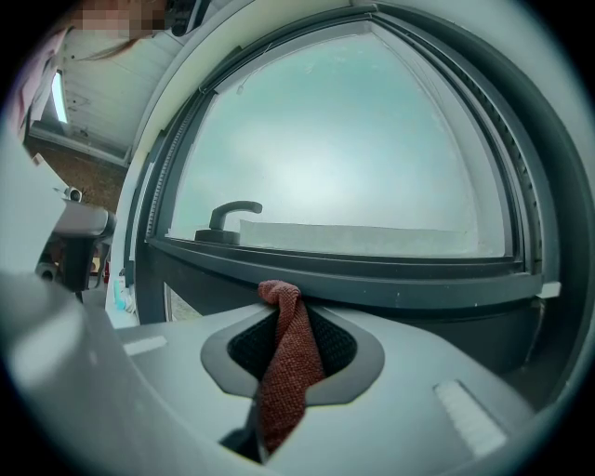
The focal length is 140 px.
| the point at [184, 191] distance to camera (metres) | 0.42 |
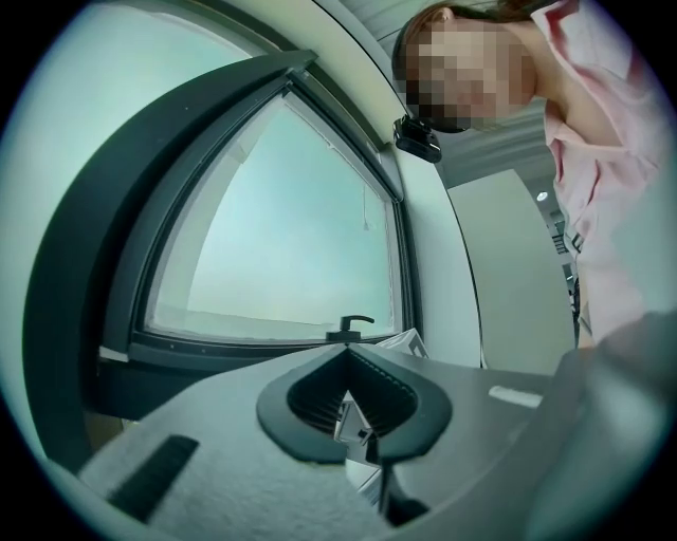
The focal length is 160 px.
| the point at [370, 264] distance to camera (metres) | 0.66 |
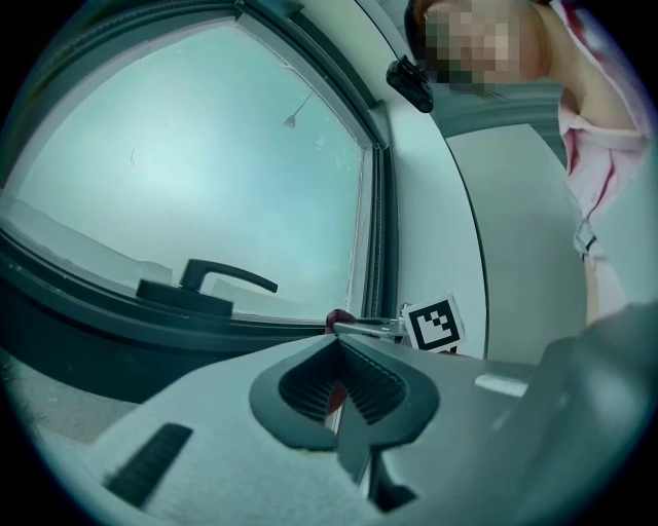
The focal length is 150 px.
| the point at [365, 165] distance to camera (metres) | 0.60 |
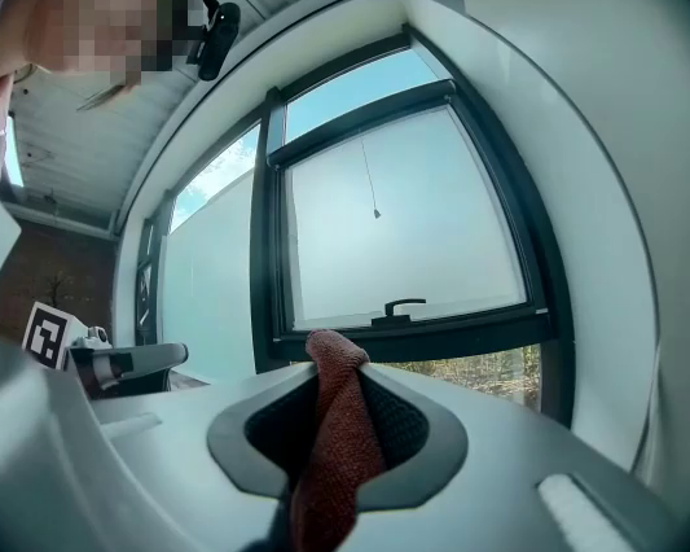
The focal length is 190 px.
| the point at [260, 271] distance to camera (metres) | 0.73 |
